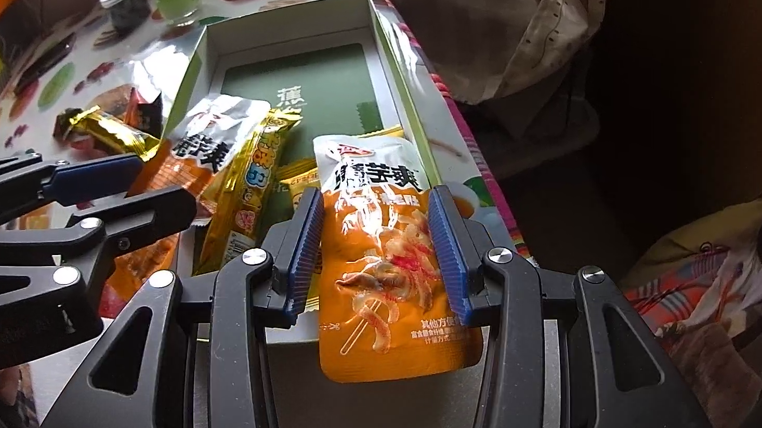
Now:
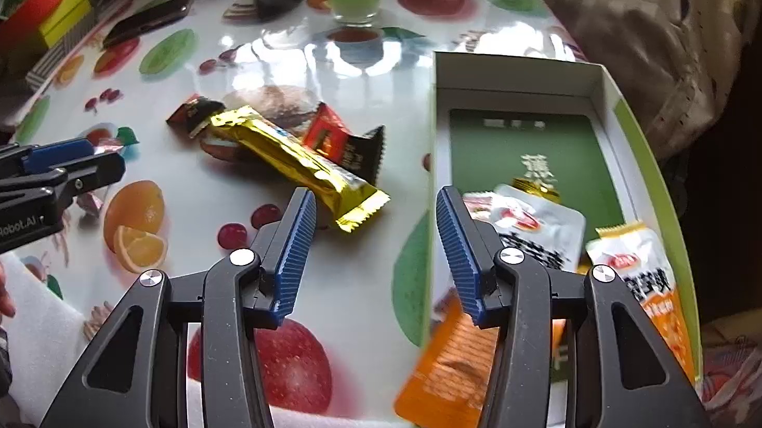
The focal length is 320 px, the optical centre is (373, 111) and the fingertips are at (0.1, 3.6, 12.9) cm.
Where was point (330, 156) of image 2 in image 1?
[134, 124]
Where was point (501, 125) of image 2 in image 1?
[273, 70]
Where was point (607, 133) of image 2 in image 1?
[378, 53]
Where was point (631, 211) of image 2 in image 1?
[394, 118]
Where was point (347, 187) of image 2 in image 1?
[137, 143]
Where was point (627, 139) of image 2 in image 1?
[385, 51]
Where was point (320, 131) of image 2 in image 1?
[130, 108]
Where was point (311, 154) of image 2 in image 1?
[124, 127]
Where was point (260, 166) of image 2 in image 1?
[104, 149]
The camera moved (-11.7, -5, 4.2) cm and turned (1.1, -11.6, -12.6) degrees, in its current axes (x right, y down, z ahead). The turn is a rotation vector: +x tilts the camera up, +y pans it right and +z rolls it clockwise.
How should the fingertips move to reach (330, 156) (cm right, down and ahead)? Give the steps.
Same point in image 1: (134, 124)
Lens distortion: too large to triangulate
Depth by eye: about 19.2 cm
Right of the camera = (x - centre x) * depth / focal length = (330 - 373) * 19.2 / 320 = -2.6 cm
Down from the camera = (y - centre y) * depth / focal length = (156 - 111) * 19.2 / 320 = 2.7 cm
From the fingertips = (right, down, depth) - fingertips = (-2.6, 2.7, 19.2) - (0.1, 3.6, 12.9) = (-2.7, -0.9, 6.3) cm
Between the fingers? no
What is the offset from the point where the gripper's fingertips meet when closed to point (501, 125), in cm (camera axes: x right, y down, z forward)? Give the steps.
Same point in image 1: (273, 70)
Lens distortion: too large to triangulate
Depth by eye: about 21.6 cm
Right of the camera: about 9.2 cm
Down from the camera: about 1.0 cm
From the fingertips = (right, down, depth) - fingertips = (9.2, 1.0, 21.6) - (0.1, 3.6, 12.9) = (9.1, -2.6, 8.7) cm
Between the fingers? no
